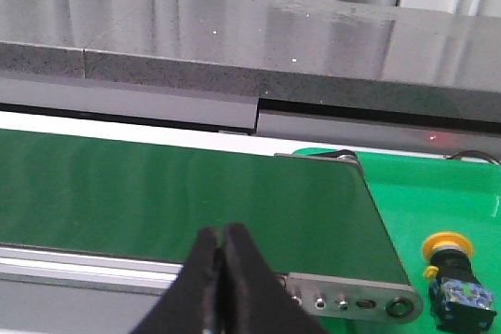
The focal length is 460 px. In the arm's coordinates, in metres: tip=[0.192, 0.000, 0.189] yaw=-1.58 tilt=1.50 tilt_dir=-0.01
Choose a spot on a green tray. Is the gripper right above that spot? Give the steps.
Green tray: pixel (425, 197)
Where the gripper would land: below the picture
Offset right in the picture ≈ 0.220 m
Offset up in the picture ≈ 0.328 m
Picture right, in the arm's axes = (cos(yaw), sin(yaw)) = (cos(-1.58), sin(-1.58)) = (-0.009, -1.000)
Picture up, in the arm's axes = (-sin(yaw), cos(yaw)) = (1.000, -0.009)
Move = offset right × picture right + offset up × picture up = 0.220 × (-0.009, -1.000) + 0.328 × (1.000, -0.009) = (0.326, -0.223) m
Target = tip + move = (0.192, 0.000) + (0.326, -0.223) = (0.518, -0.223) m
Length of the move = √(0.326² + (-0.223)²) = 0.395 m
Lined up (within 0.02 m)? 0.395 ≥ 0.02, so no
